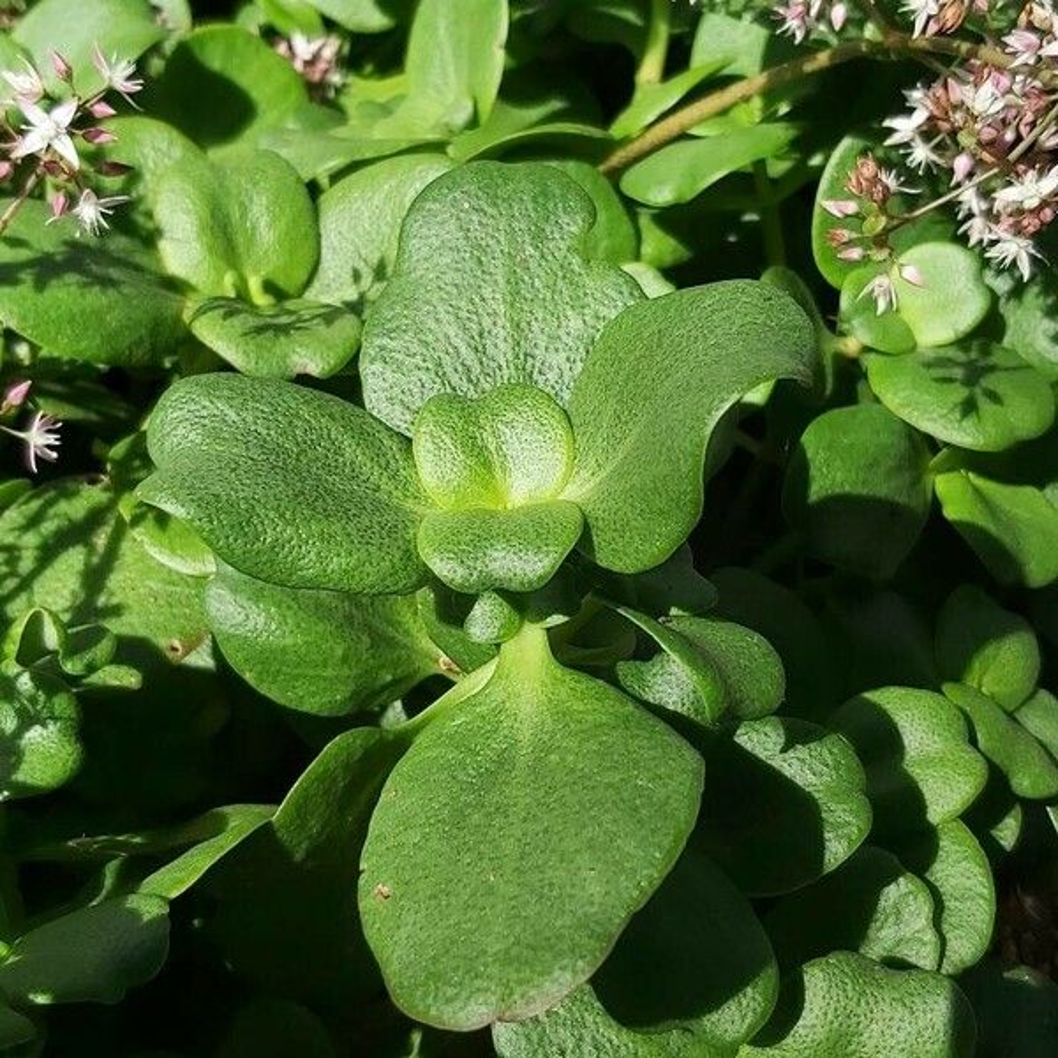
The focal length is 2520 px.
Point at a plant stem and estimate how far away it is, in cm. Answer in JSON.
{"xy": [787, 78], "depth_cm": 34.7}
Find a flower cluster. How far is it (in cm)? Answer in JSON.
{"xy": [314, 60], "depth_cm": 38.5}
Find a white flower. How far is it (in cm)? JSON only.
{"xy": [48, 131], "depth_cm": 31.5}
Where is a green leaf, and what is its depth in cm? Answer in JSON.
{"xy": [519, 840], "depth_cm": 25.7}
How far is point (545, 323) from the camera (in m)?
0.295
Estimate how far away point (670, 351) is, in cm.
27.1
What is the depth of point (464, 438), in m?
0.280
